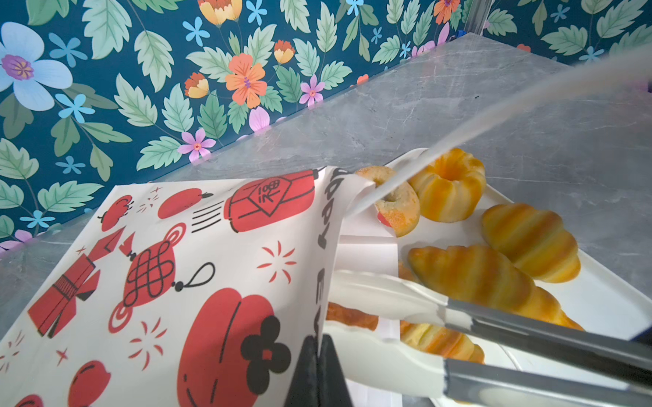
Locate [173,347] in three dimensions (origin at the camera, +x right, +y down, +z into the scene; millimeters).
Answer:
(-81, 72, 127)

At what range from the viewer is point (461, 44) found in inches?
23.22

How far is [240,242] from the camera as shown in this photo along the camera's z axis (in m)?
0.153

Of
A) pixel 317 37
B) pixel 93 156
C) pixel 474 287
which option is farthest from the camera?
pixel 317 37

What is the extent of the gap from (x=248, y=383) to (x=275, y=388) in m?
0.013

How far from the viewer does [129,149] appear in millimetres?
385

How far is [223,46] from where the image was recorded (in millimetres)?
380

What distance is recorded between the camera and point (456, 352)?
206 mm

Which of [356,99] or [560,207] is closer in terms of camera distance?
[560,207]

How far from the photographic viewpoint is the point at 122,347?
0.136m

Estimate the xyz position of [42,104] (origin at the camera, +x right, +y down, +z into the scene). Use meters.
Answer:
(-0.359, -0.118, 0.304)

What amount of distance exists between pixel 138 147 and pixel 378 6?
49.2cm

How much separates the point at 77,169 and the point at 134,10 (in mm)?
229

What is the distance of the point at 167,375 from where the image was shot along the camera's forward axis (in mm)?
120

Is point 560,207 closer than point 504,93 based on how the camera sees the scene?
Yes

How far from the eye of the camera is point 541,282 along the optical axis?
0.263 meters

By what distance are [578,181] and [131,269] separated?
507 mm

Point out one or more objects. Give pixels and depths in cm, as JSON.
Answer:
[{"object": "paper bag", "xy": [172, 272], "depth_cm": 15.7}]
